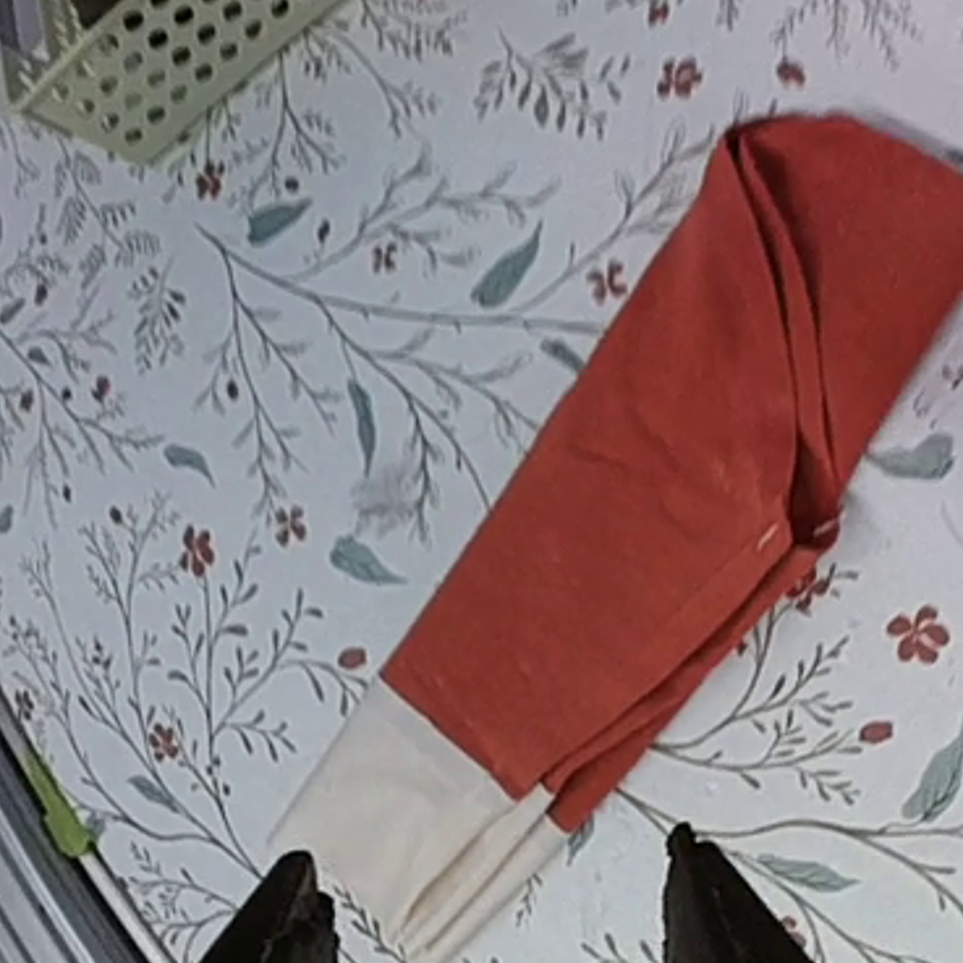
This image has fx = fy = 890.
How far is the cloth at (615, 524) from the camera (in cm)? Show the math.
Physical size ~ 8.2 cm
Opposite edges: (523, 465), (757, 615)
Apparent size = sqrt((757 - 523)**2 + (615 - 465)**2) = 278 px
Depth = focal length * physical size / apparent size = 890 * 8.2 / 278 = 26.3 cm
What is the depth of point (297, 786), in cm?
29.3
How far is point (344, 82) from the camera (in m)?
0.354
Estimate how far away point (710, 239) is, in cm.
25.6
